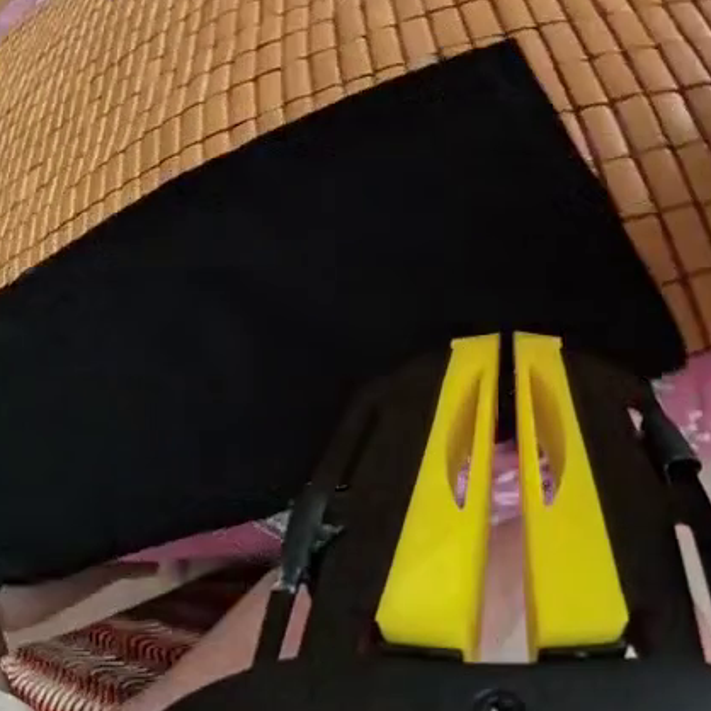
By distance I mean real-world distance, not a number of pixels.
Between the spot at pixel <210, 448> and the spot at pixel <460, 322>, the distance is 17 cm.
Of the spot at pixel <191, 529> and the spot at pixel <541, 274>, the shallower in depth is the spot at pixel <541, 274>.
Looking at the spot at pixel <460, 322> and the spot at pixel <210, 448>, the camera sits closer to the spot at pixel <460, 322>.
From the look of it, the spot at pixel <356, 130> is 29 cm from the camera.
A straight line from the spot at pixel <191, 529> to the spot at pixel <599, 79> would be 39 cm long.
